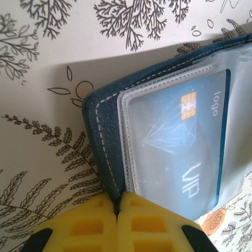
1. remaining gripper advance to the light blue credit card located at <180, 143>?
0.011m
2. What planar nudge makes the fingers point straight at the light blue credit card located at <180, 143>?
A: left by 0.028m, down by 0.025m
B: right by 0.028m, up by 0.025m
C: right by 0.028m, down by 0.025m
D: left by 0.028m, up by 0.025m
B: right by 0.028m, up by 0.025m
